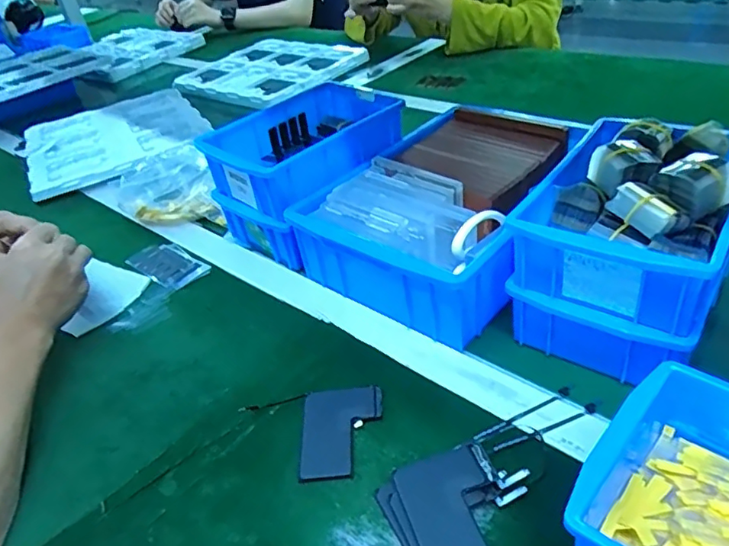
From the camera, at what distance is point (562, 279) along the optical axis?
0.393 meters

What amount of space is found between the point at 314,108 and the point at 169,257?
251 mm

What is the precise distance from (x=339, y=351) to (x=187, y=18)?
4.858 feet

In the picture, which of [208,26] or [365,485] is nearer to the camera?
[365,485]

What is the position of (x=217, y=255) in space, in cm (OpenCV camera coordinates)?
(-17.0, -2.0, 64.1)

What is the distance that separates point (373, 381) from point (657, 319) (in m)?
0.209

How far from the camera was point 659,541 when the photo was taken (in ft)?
0.977

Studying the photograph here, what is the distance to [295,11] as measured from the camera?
152.2 centimetres

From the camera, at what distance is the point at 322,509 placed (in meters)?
0.364

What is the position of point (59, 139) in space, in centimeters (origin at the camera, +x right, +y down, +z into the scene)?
(-52.2, -22.8, 94.6)

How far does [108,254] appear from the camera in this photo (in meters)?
0.742

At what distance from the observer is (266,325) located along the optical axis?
0.514 m

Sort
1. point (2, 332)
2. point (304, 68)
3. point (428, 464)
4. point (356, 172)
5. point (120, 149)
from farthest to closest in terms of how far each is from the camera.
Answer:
point (304, 68)
point (120, 149)
point (356, 172)
point (2, 332)
point (428, 464)

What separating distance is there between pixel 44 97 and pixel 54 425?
1059 mm

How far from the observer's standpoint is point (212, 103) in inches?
43.56

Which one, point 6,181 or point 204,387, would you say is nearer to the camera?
point 204,387

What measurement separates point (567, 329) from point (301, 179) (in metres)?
0.285

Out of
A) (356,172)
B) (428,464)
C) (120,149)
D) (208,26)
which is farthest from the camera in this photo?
(208,26)

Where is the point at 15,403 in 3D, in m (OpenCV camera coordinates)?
(-0.249, 0.093, 0.395)

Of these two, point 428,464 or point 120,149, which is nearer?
point 428,464

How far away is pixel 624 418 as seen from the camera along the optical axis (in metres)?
0.313

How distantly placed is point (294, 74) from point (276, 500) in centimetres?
94.9

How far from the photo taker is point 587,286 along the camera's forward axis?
0.383m
